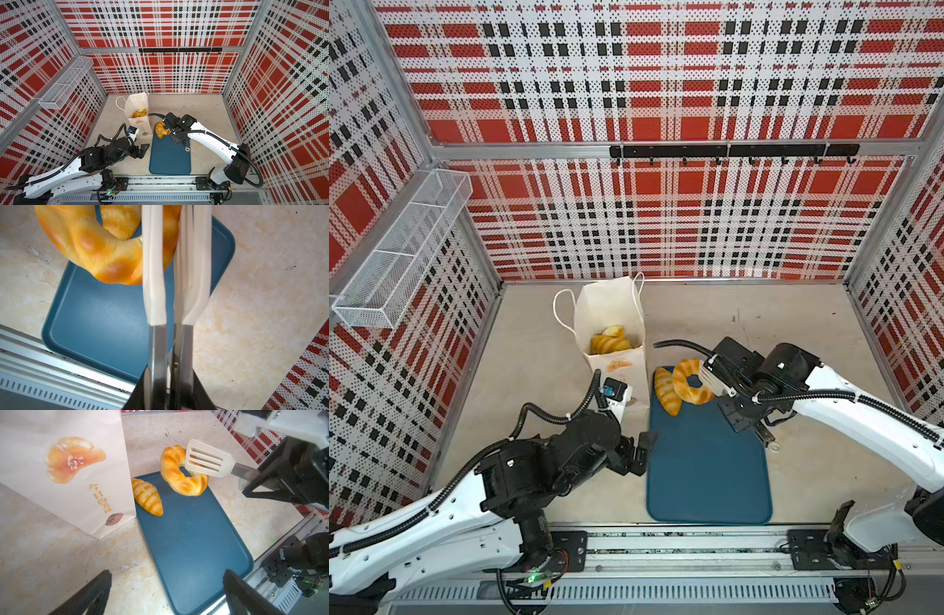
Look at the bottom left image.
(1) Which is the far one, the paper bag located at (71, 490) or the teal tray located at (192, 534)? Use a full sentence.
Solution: Of the paper bag located at (71, 490) and the teal tray located at (192, 534), the more distant from the viewpoint is the teal tray.
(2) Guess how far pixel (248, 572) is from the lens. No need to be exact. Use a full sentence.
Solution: Relative to the camera, pixel (248, 572) sits at a depth of 32 cm.
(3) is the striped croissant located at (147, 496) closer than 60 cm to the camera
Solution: yes
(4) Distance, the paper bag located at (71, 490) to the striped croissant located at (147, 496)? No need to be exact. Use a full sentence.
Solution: Measured point to point, the paper bag located at (71, 490) and the striped croissant located at (147, 496) are 18 cm apart.
